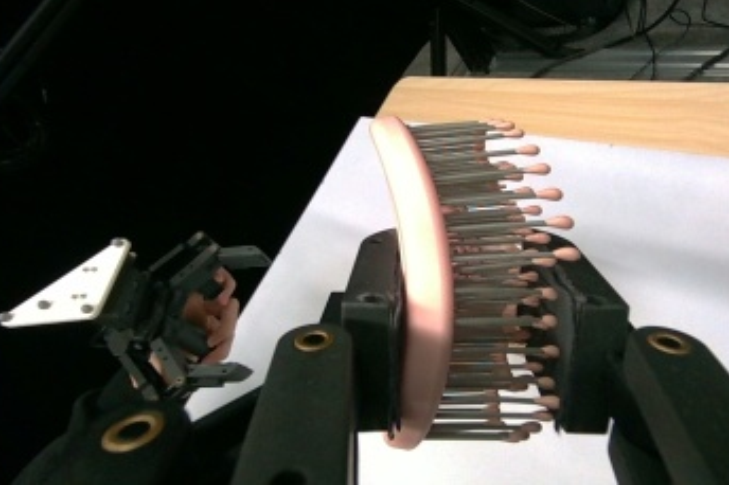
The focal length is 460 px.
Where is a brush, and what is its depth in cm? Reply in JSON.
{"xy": [477, 392], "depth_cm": 9.0}
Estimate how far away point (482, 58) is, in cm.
173.8
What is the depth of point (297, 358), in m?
0.066
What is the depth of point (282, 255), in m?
0.664
